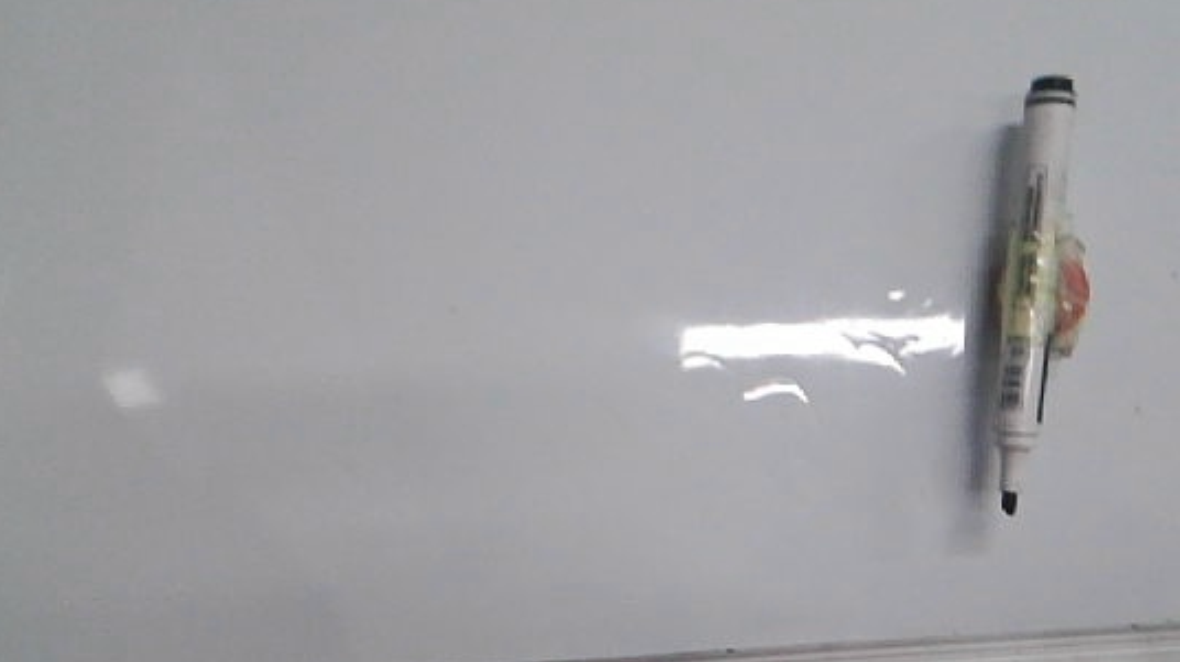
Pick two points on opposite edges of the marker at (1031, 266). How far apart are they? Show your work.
Physical size ≈ 13.3 cm
Edge pixels: (1009, 513), (1049, 75)
Size in the image = sqrt((1049 - 1009)^2 + (513 - 75)^2) = 440 px
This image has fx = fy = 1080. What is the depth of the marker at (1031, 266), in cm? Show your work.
Depth = focal length * physical size / size in the image = 1080 * 13.3 / 440 = 32.6 cm
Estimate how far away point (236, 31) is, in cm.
33.8
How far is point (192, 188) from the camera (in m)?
0.340
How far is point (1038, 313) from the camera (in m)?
0.331
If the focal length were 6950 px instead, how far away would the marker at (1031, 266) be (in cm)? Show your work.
Depth = focal length * physical size / size in the image = 6950 * 13.3 / 440 = 210.1 cm
